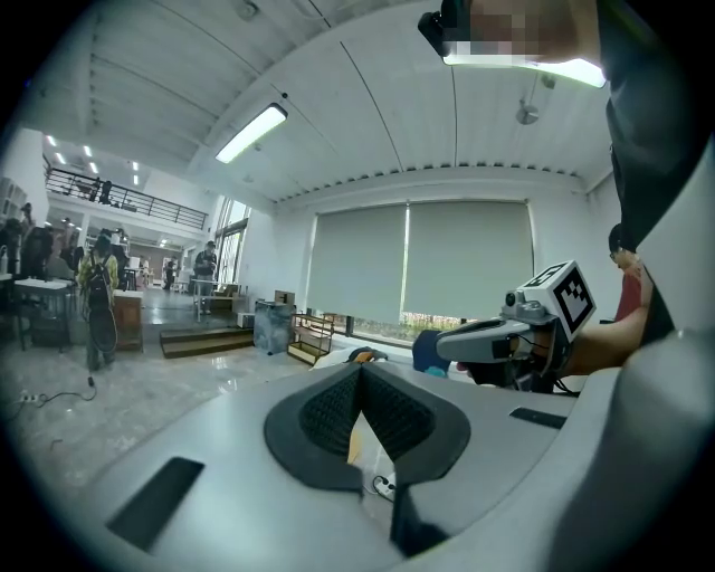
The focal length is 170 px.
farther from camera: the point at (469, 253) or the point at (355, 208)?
point at (355, 208)
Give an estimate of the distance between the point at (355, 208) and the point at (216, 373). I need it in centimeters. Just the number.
320
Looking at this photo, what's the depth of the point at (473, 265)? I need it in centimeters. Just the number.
201
